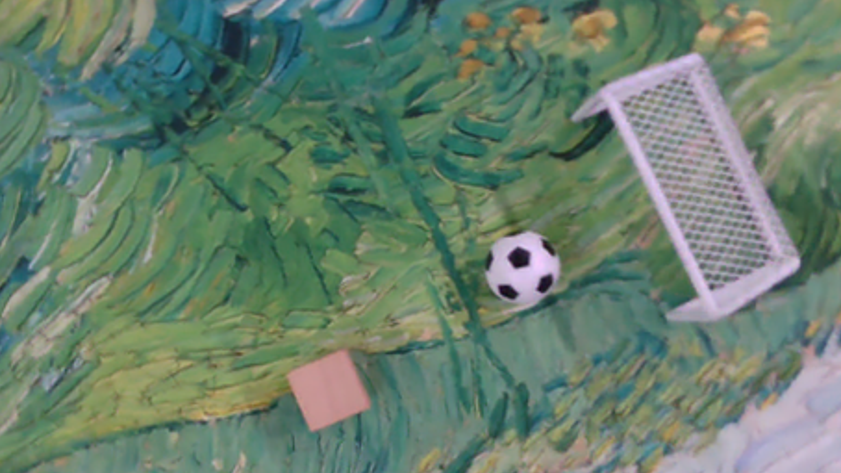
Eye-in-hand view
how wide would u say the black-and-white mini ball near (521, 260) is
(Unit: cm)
3 cm

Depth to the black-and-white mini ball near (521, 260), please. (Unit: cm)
39 cm

